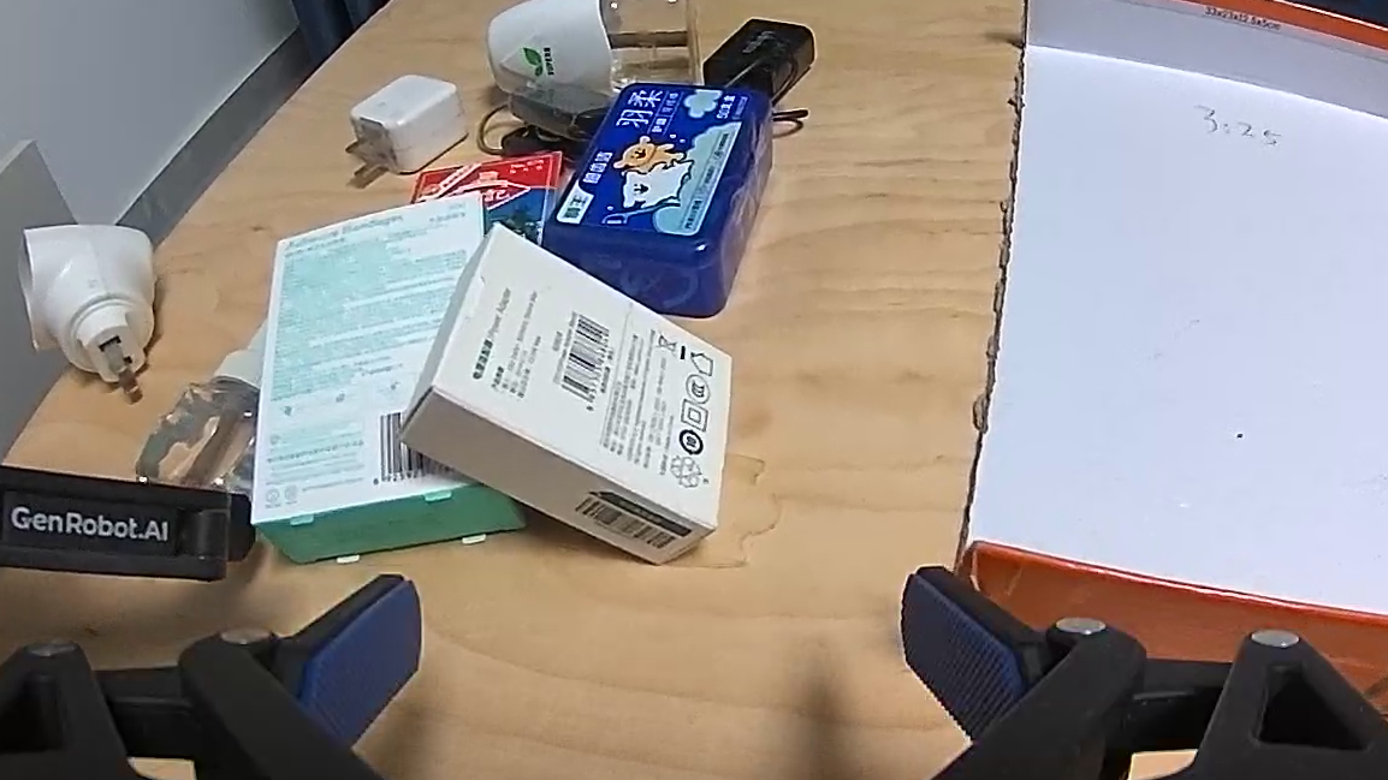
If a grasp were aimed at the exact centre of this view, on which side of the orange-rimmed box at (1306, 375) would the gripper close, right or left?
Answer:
left
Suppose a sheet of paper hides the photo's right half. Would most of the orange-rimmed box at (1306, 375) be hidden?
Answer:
yes
